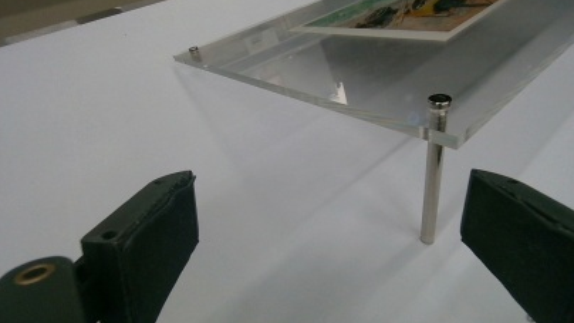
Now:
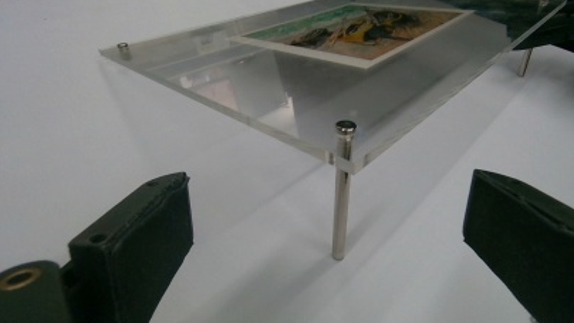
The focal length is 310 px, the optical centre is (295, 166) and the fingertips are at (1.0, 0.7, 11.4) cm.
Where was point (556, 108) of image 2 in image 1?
out of view
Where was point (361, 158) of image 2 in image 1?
[462, 132]
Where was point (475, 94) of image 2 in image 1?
[569, 59]
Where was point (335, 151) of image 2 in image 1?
[429, 127]
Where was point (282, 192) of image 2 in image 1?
[360, 178]
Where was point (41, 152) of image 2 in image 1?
[135, 154]
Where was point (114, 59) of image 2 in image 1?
[187, 62]
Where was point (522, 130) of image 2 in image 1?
out of view
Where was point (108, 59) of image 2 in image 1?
[182, 63]
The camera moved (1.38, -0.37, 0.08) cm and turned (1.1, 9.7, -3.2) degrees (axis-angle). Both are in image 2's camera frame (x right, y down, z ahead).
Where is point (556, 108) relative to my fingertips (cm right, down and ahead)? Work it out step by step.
In image 1: out of view, so can't triangulate
Estimated depth ≈ 26.4 cm
Right of the camera ≈ 22.5 cm
Down from the camera ≈ -5.0 cm
From the fingertips = (right, down, depth) − fingertips = (22.5, -5.0, 26.4) − (1.0, 0.7, 11.4) = (21.5, -5.7, 15.0) cm
Between the fingers? no
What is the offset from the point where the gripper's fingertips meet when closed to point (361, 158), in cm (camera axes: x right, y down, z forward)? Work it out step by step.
In image 1: (462, 132)
Lens distortion: small
Corrected for the turn = (462, 132) rotated by (-1.1, -9.7, 3.2) degrees = (401, 148)
Disparity in x = 401 − 361 = 40 px
Pixels from centre = 401 − 295 = 106 px
Depth = (focal length × move right − pixels from centre × move ahead) / disparity = (310 × 1.38 − 106 × 0.08) / 40 = (427.8 − 8.48) / 40 = 419.32 / 40 = 10.5 cm
Right of the camera = (x − centre x) × depth / focal length = (361 − 295) × 10.5 / 310 = 2.2 cm
Down from the camera = (y − centre y) × depth / focal length = (158 − 166) × 10.5 / 310 = -0.3 cm
From the fingertips = (right, down, depth) − fingertips = (2.2, -0.3, 10.5) − (1.0, 0.7, 11.4) = (1.2, -1.0, -0.9) cm
Between the fingers? maybe
